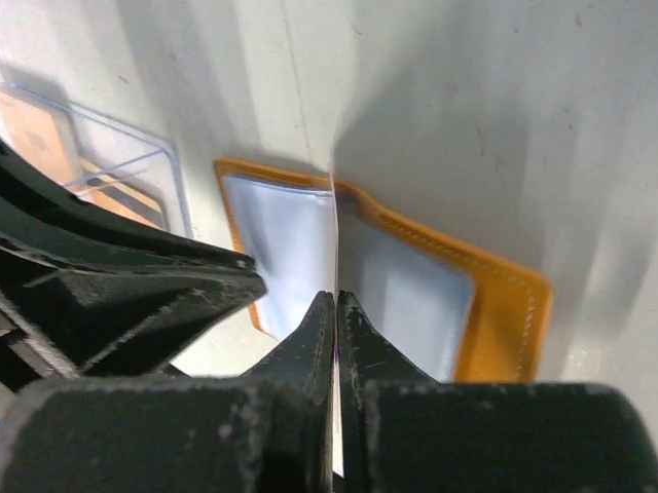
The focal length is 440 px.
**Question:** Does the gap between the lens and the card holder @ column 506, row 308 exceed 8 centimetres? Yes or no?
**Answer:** Yes.

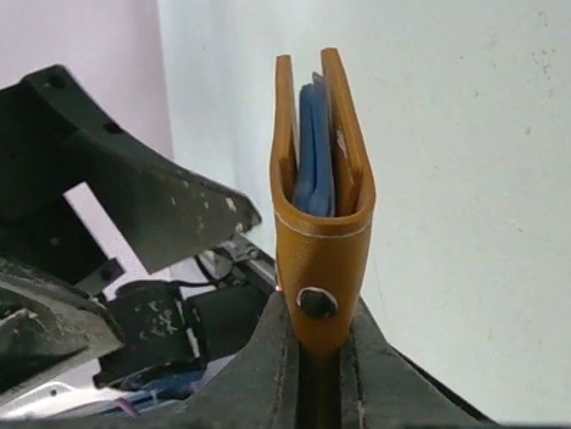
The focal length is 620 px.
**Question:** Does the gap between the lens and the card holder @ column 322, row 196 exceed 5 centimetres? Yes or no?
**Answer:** Yes.

